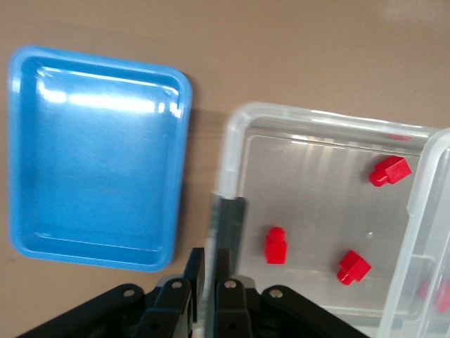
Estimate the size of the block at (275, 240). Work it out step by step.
Actual span ≈ 6.1 cm
Opposite edges: (275, 227), (275, 264)
Span in the image = 264 − 227 = 37 px
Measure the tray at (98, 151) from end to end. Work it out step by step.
Actual span ≈ 33.0 cm
Opposite edges: (79, 263), (103, 57)
Span in the image = √((103 − 79)² + (263 − 57)²) = 207 px
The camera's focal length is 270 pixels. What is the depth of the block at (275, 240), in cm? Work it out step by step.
Distance from the camera = focal length × actual span / span in the image = 270 × 6.1 / 37 = 44.5 cm
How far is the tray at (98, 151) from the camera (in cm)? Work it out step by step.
Distance from the camera = focal length × actual span / span in the image = 270 × 33.0 / 207 = 43.0 cm
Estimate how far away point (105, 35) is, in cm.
40.9
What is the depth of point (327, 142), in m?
0.447
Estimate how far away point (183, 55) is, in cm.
41.7
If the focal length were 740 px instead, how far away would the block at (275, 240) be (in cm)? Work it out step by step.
Distance from the camera = focal length × actual span / span in the image = 740 × 6.1 / 37 = 122.0 cm
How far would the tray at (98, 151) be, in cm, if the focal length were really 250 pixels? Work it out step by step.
Distance from the camera = focal length × actual span / span in the image = 250 × 33.0 / 207 = 39.9 cm
